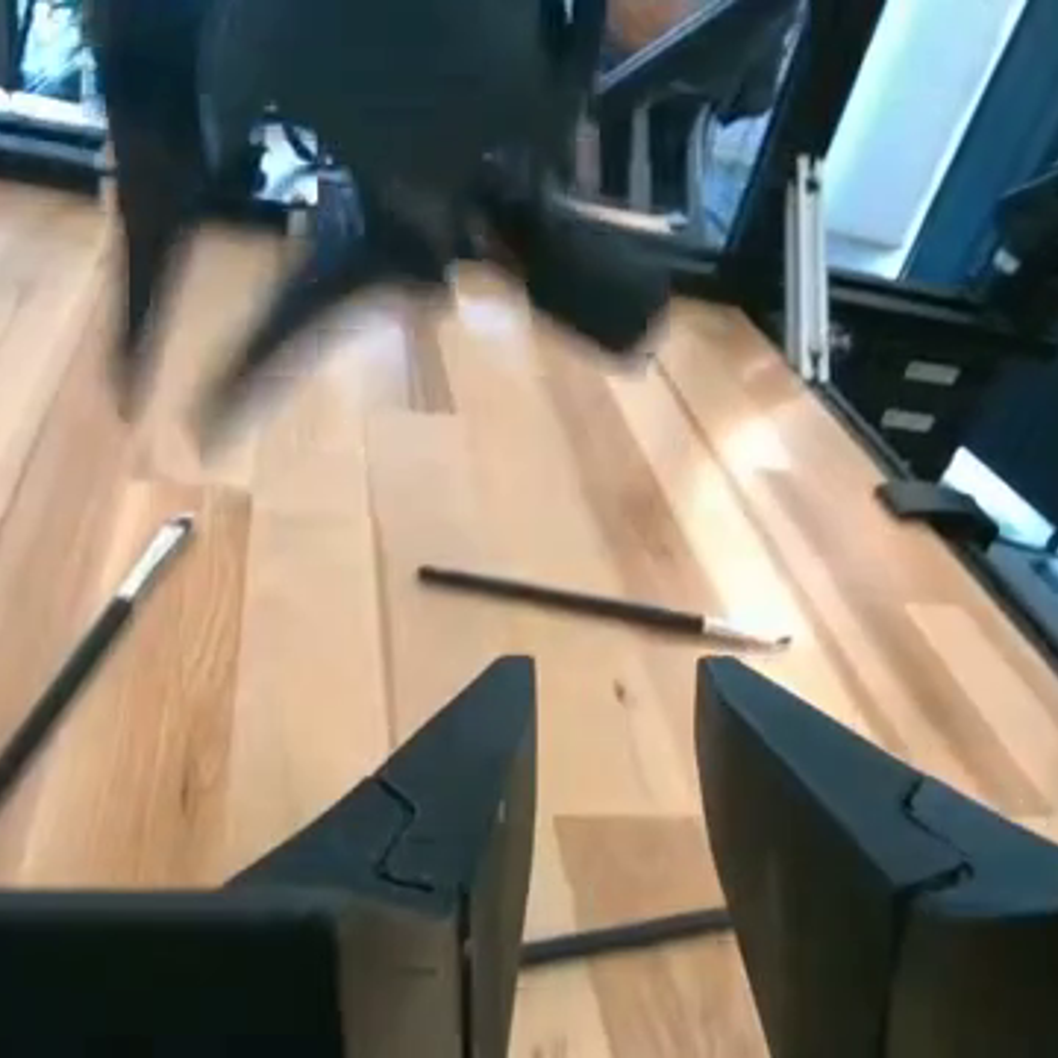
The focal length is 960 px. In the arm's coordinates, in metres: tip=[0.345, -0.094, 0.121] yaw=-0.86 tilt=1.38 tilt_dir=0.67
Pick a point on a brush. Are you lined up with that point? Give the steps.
Brush: at (603, 606)
Spot straight below the gripper: below the image
Gap right in the image ≈ 0.039 m
Gap up in the image ≈ 0.200 m
Image right, in the arm's axes = (cos(yaw), sin(yaw)) = (cos(-0.86), sin(-0.86)) = (0.652, -0.758)
Image up, in the arm's axes = (-sin(yaw), cos(yaw)) = (0.758, 0.652)
Move = gap right * image right + gap up * image up = 0.039 * (0.652, -0.758) + 0.200 * (0.758, 0.652) = (0.177, 0.101) m
Goal = tip + move = (0.345, -0.094) + (0.177, 0.101) = (0.522, 0.007) m
Length of the move = sqrt(0.177^2 + 0.101^2) = 0.204 m
Lined up (within 0.02 m)? 0.204 >= 0.02, so no
